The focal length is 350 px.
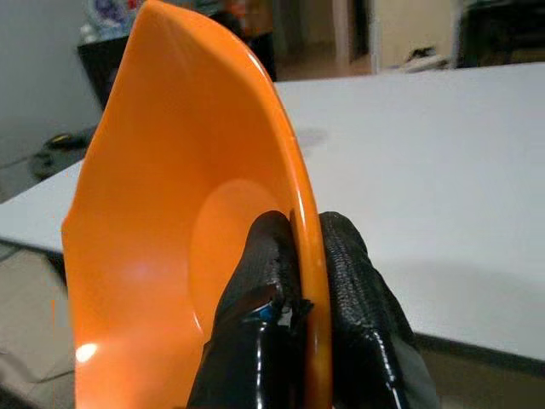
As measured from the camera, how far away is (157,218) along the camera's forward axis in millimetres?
176

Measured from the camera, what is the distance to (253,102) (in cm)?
8.5

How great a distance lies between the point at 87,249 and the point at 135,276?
32 millimetres

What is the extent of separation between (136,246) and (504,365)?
21.8 centimetres

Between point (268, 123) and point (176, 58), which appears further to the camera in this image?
point (176, 58)

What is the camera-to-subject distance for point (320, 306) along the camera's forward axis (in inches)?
2.45

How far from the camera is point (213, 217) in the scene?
0.509ft

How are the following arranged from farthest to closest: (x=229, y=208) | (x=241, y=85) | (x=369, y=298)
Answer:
1. (x=229, y=208)
2. (x=241, y=85)
3. (x=369, y=298)

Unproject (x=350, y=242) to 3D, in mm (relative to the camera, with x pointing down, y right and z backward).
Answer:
(9, 16, -72)

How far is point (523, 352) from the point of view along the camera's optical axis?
202 millimetres

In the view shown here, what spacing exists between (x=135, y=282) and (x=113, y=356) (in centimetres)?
3.9

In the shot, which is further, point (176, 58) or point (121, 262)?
point (121, 262)

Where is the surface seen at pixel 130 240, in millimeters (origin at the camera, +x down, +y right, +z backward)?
(22, -75, -185)

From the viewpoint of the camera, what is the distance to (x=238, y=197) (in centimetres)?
13.6

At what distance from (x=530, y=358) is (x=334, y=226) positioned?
20.1cm

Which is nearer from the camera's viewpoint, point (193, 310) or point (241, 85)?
point (241, 85)

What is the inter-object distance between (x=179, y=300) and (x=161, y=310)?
11 millimetres

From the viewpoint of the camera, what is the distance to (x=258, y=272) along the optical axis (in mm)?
65

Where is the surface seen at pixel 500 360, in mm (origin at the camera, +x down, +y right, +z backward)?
(94, 134, -204)

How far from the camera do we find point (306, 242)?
2.62 inches

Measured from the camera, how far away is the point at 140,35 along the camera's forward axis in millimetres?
117

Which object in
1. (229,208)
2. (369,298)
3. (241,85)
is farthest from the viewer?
(229,208)
